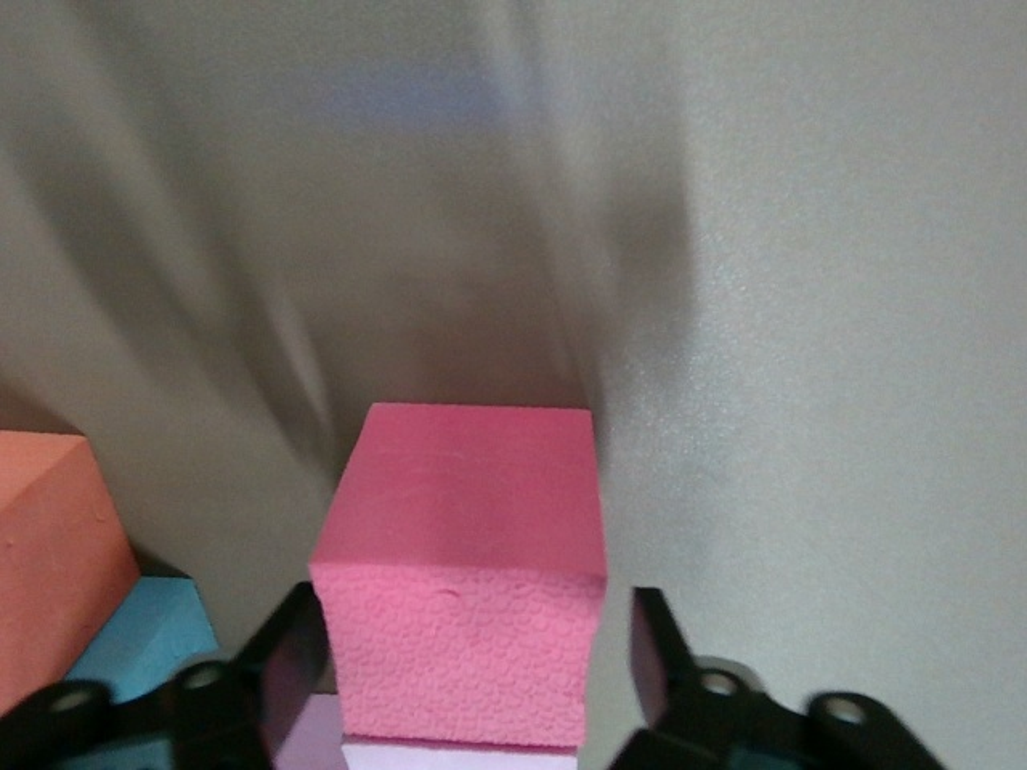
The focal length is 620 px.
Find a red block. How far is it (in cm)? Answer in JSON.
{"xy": [467, 562], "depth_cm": 12.1}
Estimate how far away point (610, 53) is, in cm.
12.6
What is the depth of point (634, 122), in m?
0.132
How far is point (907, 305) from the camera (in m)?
0.150
